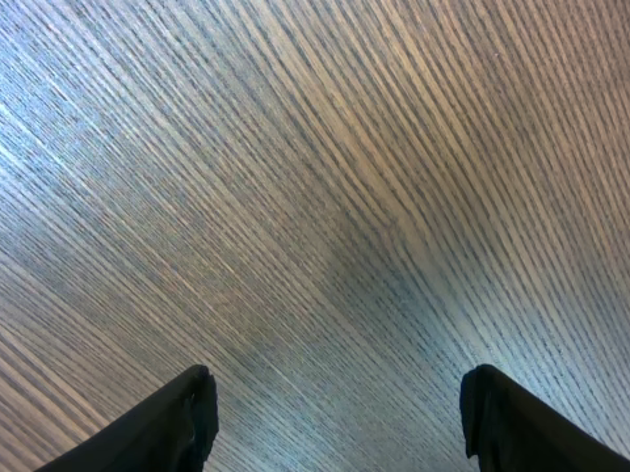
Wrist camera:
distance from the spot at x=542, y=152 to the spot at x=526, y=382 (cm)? roughly 8.6 centimetres
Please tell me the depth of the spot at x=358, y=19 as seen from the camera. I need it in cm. roughly 11.0 centimetres
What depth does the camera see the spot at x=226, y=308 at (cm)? roughly 14.4 centimetres
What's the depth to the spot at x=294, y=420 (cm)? roughly 16.1 centimetres
